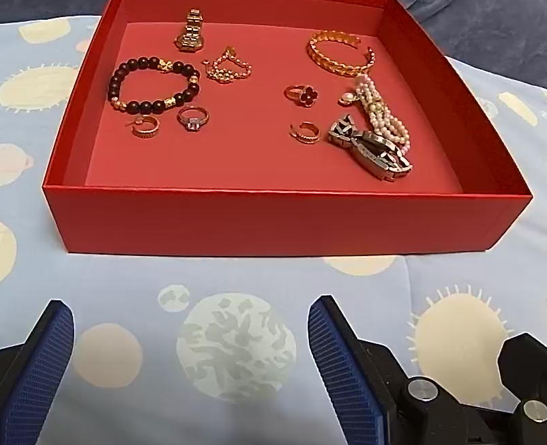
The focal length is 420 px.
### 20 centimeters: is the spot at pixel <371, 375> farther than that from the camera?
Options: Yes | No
No

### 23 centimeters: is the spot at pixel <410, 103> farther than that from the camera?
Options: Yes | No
Yes

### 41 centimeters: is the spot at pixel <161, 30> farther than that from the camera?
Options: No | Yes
No

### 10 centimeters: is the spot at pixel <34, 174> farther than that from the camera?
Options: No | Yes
Yes

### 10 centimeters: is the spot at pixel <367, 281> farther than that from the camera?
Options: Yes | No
Yes

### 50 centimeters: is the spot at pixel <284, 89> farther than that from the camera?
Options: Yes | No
No

